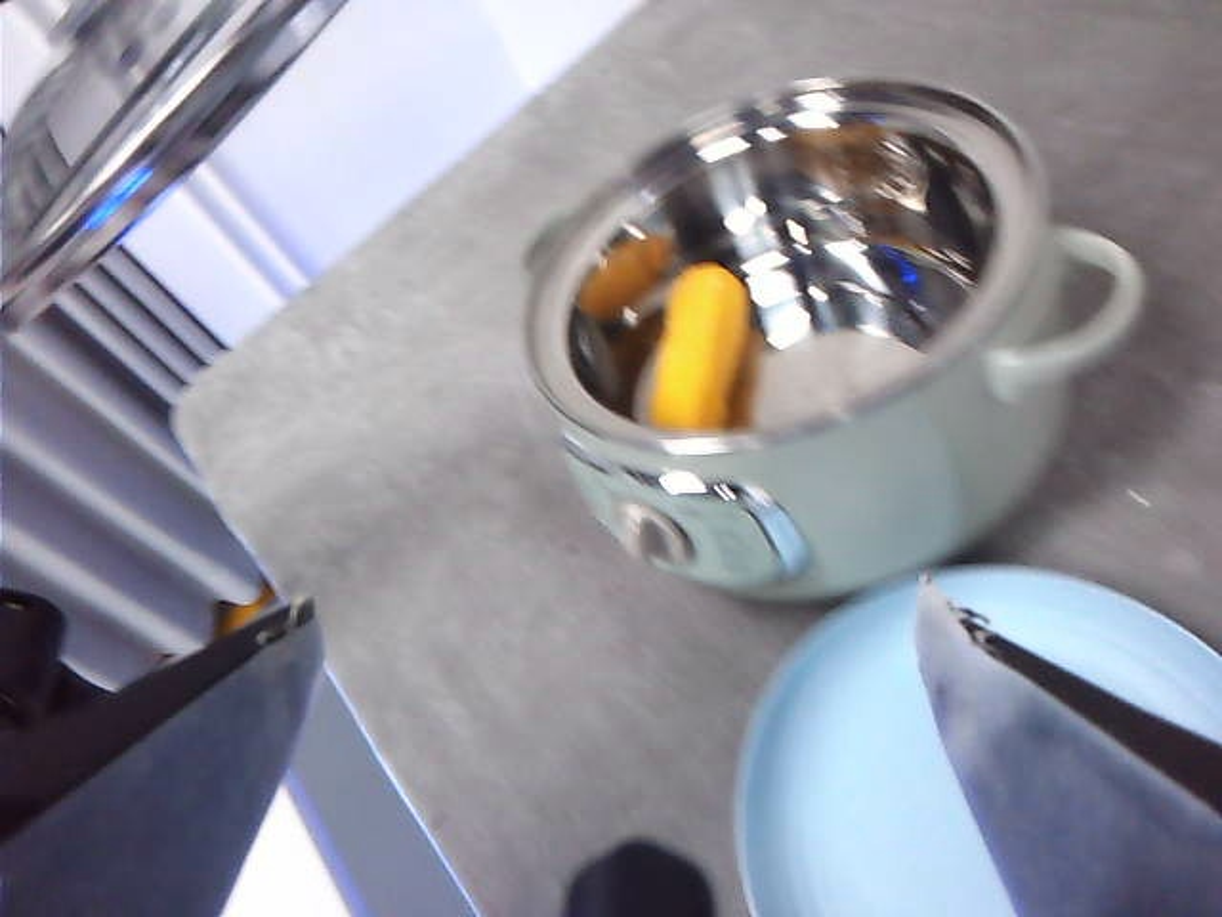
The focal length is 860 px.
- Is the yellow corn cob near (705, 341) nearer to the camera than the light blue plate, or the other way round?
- the light blue plate
